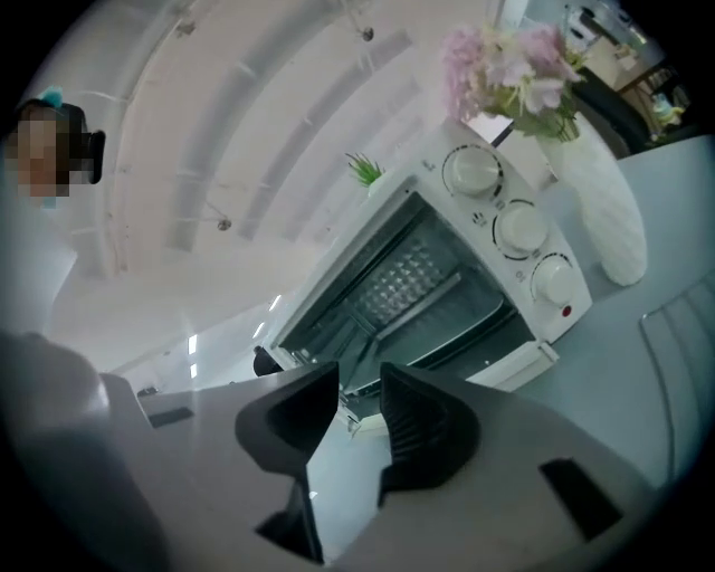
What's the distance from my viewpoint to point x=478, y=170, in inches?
4.0

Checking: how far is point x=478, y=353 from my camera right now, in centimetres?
19.9

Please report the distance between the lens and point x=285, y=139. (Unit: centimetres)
207.5

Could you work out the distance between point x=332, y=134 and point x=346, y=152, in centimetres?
59.5

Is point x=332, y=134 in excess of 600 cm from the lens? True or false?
False.

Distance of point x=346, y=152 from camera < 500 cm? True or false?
True.

